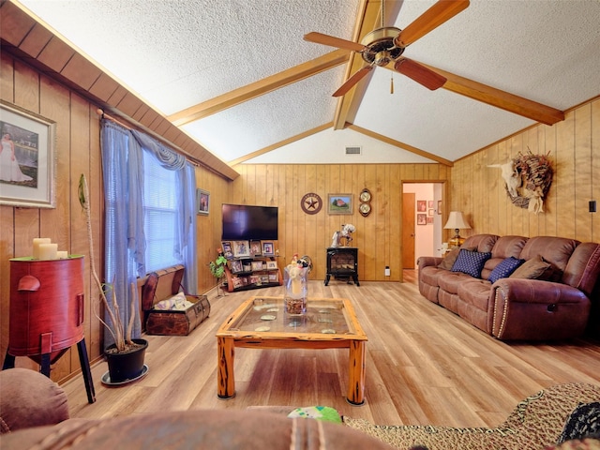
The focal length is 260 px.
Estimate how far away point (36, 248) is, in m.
1.393
